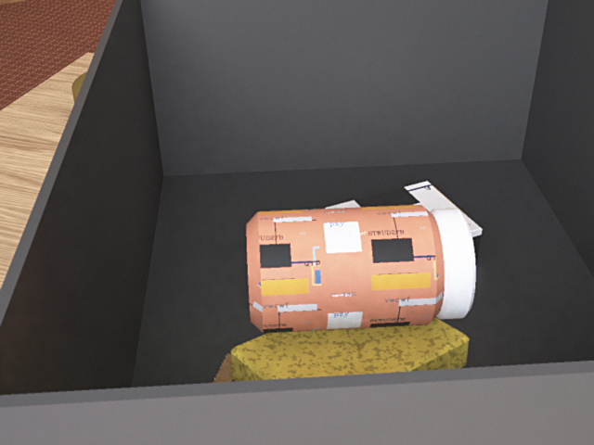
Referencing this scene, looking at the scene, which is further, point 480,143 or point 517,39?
point 480,143

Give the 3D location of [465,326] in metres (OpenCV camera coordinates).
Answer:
(0.102, 0.063, 0.465)

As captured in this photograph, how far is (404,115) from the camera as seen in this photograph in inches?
23.64

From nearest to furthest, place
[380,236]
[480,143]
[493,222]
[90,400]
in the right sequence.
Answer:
[90,400], [380,236], [493,222], [480,143]

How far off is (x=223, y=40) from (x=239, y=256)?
0.159 meters

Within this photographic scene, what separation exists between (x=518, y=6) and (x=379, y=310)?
298 millimetres

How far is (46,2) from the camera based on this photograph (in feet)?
11.380

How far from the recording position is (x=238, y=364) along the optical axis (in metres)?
0.379

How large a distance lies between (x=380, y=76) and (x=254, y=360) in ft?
0.938

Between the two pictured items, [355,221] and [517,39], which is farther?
[517,39]

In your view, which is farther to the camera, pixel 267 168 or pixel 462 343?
pixel 267 168

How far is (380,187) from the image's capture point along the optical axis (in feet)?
1.960

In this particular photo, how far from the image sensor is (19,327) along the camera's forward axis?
24.0cm

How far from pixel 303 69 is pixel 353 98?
0.046 m

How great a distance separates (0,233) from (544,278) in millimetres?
383

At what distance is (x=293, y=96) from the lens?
58.6 centimetres

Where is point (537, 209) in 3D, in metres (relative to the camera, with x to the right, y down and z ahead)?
(0.178, -0.010, 0.569)

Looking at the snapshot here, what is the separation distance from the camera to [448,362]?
38.6 cm

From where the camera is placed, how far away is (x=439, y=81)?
0.586 metres

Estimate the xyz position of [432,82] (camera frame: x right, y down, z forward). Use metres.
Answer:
(0.103, -0.107, 0.586)

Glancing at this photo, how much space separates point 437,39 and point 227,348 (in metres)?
0.279

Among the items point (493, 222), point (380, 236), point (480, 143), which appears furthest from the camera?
point (480, 143)

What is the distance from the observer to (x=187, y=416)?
0.668ft
